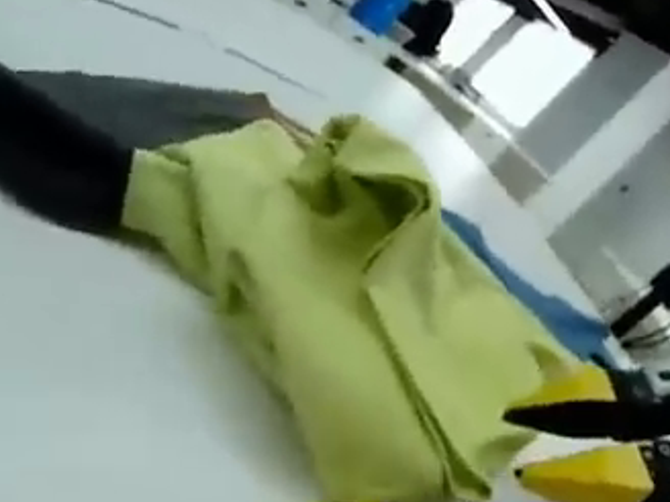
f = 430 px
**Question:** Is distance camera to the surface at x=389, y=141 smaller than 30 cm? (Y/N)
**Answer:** Y

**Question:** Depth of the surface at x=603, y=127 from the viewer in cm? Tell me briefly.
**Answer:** 344.4 cm, roughly.

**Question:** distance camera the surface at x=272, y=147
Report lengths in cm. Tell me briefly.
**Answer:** The depth is 24.7 cm.

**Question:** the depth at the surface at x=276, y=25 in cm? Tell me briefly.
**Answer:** 60.6 cm, roughly.

